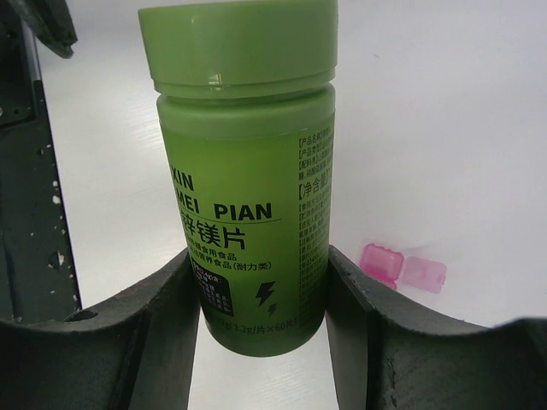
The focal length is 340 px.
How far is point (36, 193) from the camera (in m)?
0.361
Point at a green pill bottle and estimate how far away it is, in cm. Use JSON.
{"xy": [242, 70], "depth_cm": 6.7}
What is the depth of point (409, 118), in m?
0.377
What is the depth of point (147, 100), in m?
0.381
